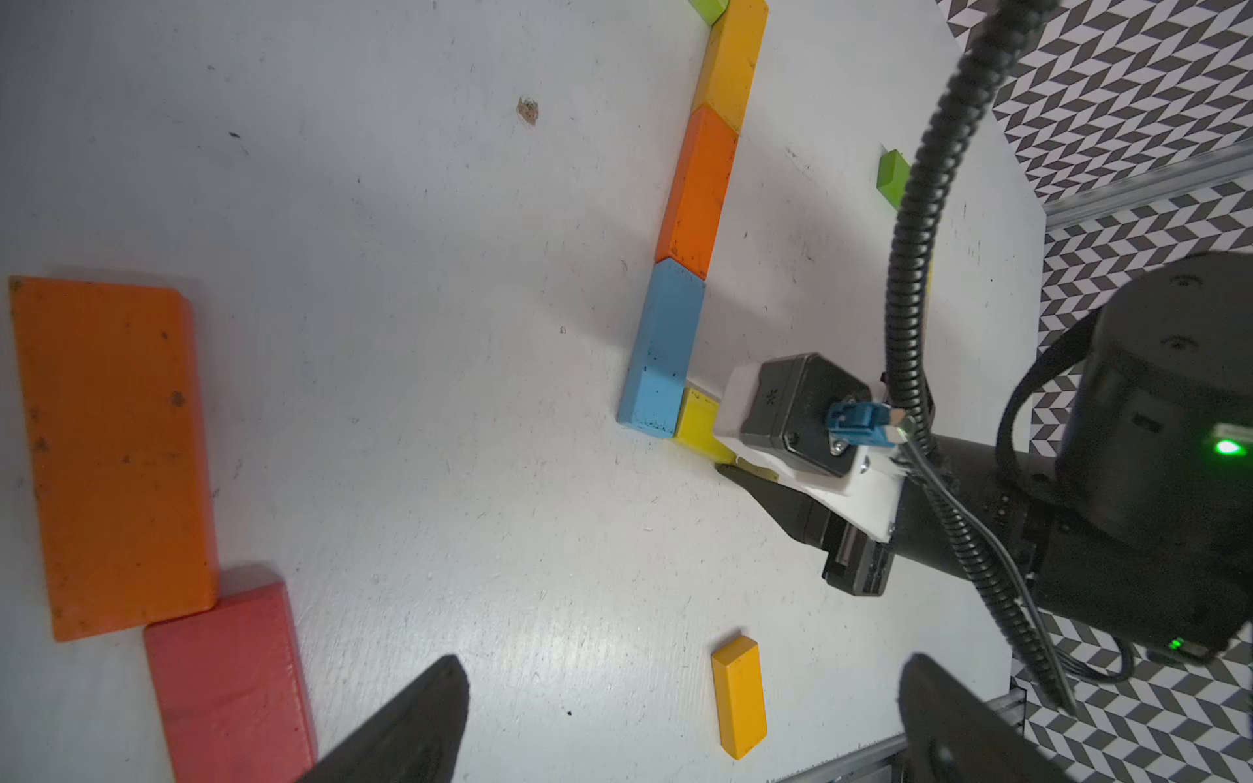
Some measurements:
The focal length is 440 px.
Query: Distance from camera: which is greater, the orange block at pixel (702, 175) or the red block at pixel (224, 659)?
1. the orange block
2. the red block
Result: 1.
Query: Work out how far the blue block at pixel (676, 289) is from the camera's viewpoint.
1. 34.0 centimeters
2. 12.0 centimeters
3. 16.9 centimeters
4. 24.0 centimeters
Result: 4.
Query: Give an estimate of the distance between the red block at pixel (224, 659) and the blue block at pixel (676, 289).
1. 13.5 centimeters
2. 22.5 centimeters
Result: 2.
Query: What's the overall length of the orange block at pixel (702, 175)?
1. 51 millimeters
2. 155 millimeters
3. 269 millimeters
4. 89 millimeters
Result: 4.
